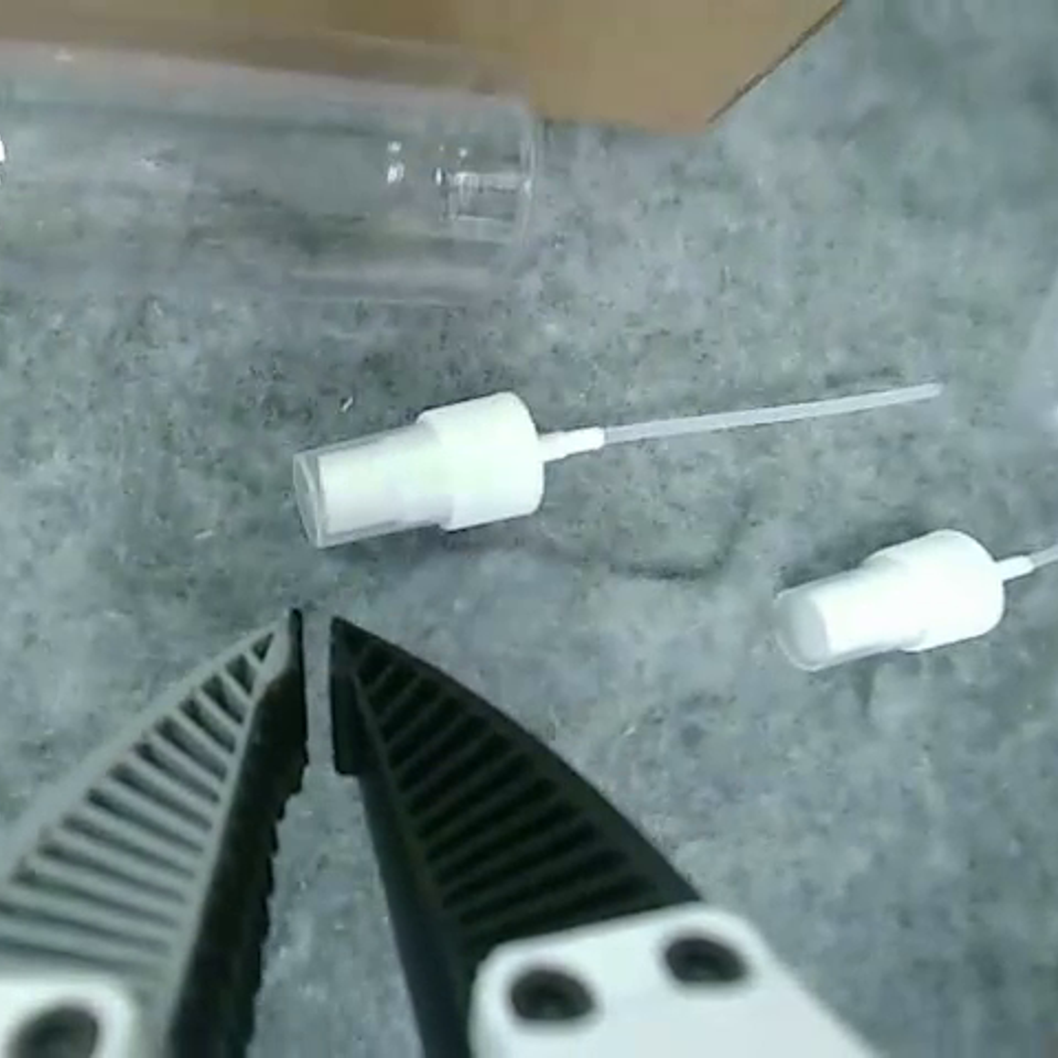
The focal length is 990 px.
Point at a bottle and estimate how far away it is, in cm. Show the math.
Location: (73, 170)
Endpoints: (141, 291), (145, 51)
Size in the image = √((145 − 141)² + (291 − 51)²) = 240 px
Physical size ≈ 3.9 cm
Depth = focal length × physical size ÷ size in the image = 990 × 3.9 ÷ 240 = 16.1 cm
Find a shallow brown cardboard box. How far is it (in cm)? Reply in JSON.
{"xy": [651, 65], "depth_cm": 18.3}
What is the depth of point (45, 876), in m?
0.089
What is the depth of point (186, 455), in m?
0.165
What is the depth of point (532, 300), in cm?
18.3
